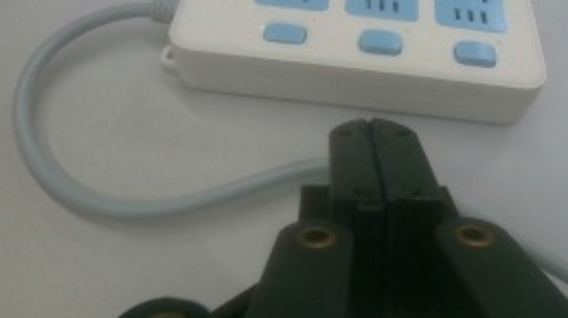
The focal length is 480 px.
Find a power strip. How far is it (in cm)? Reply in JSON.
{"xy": [297, 29], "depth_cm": 21.1}
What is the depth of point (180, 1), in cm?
21.9
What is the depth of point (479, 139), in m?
0.221
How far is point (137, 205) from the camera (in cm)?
18.2
